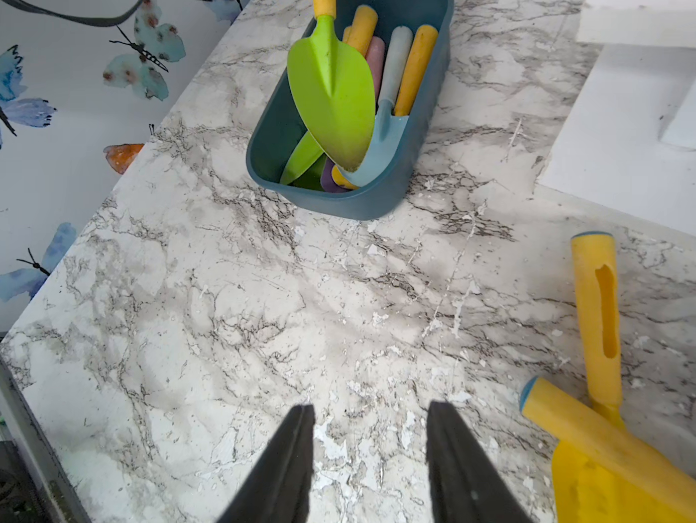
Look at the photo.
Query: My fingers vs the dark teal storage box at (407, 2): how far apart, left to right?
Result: That's 4.6 cm right.
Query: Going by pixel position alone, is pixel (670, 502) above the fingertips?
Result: No.
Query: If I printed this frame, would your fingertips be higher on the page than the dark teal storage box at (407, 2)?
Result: No.
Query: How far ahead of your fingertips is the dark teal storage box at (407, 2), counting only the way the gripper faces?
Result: The dark teal storage box at (407, 2) is 36.5 cm ahead.
